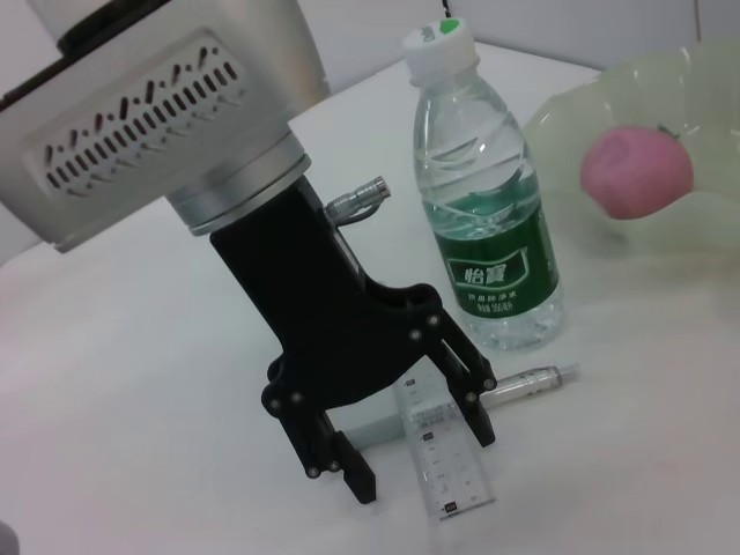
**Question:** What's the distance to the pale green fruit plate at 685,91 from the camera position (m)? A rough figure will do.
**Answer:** It's roughly 0.51 m from the lens.

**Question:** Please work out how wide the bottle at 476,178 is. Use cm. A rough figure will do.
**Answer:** My estimate is 6 cm.

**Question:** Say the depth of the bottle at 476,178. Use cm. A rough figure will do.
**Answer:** Looks like 34 cm.

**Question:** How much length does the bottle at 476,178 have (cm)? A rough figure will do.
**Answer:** I'd say 18 cm.

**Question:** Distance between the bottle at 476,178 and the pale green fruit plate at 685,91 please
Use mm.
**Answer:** The distance is about 256 mm.

